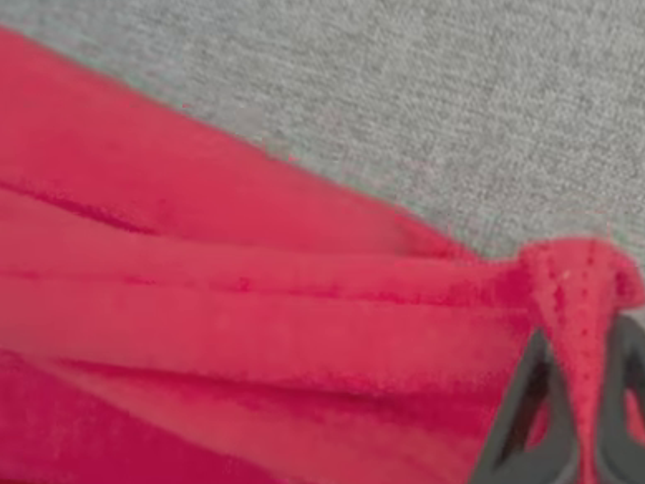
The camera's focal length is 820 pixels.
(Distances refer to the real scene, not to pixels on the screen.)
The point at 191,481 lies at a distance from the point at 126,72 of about 3 inches.
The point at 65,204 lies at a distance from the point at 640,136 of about 4 inches.
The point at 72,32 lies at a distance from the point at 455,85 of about 3 inches.
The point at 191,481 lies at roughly 6 inches from the camera.
